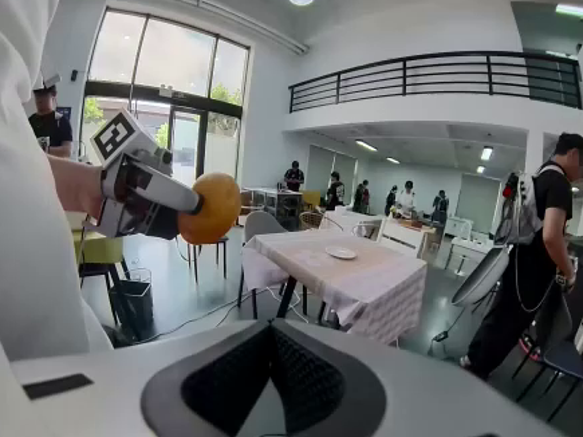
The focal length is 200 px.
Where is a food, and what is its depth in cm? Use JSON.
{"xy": [209, 208], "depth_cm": 21.3}
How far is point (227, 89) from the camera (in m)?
4.31
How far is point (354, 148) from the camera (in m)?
6.62
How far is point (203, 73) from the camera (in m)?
3.86
